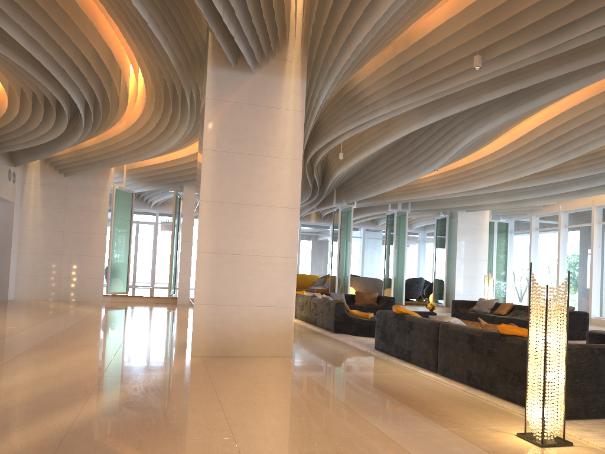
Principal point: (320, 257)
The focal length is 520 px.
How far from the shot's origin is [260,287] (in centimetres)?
651

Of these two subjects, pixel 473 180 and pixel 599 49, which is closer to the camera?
pixel 599 49

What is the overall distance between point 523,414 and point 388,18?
12.6 feet

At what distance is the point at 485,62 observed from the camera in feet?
20.3

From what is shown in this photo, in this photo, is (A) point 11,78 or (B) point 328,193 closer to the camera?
(A) point 11,78

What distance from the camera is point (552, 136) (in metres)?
9.63

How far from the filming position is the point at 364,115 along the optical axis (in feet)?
27.3

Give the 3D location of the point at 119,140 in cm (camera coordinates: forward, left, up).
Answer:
(1171, 449, 260)

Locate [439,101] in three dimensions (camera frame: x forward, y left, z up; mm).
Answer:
(7831, -1782, 2320)

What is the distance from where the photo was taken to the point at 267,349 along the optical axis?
21.4 ft

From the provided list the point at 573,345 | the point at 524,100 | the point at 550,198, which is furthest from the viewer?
the point at 550,198

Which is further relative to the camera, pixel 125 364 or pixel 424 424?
pixel 125 364

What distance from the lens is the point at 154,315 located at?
11.6m

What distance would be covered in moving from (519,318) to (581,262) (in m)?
5.74

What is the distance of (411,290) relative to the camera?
2128cm

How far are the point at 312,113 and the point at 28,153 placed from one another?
817 cm

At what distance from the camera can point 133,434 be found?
3234 mm

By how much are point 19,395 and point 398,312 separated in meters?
4.39

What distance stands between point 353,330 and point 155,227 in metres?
15.5

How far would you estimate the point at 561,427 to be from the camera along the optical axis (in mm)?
3459

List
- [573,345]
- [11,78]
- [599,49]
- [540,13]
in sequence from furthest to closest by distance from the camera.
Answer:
[11,78] → [599,49] → [540,13] → [573,345]

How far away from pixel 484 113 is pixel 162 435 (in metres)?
6.97

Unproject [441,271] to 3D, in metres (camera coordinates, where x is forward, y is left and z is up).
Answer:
(18.68, -4.29, -0.51)
